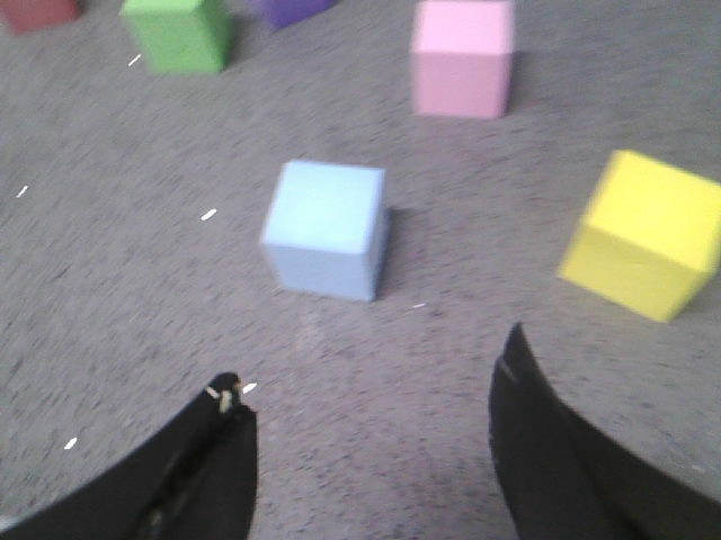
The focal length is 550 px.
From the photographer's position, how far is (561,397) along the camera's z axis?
0.307 meters

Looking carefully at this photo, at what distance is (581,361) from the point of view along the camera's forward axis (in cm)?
31.7

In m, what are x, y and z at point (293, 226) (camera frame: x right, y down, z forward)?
(-0.036, -0.017, 0.309)

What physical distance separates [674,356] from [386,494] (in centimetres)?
17.8

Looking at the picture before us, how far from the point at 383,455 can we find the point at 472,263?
0.132 meters

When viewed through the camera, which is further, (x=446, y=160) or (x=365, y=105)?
(x=365, y=105)

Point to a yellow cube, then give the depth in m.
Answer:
[648, 235], 0.288 m

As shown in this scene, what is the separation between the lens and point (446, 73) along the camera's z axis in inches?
15.53

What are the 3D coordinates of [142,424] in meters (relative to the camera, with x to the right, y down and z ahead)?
(-0.121, 0.095, 0.316)

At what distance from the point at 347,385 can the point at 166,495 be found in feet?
0.827

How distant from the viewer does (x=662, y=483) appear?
0.072 m

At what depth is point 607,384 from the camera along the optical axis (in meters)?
0.309

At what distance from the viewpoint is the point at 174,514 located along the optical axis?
0.075m

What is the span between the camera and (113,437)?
0.314 meters

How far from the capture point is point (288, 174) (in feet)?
1.082

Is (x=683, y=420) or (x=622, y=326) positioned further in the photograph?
(x=622, y=326)

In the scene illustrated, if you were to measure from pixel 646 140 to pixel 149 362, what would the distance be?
368mm

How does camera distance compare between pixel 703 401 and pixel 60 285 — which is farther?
pixel 60 285
